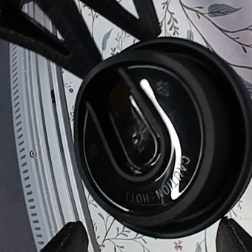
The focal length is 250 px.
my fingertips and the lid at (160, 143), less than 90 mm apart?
Yep.
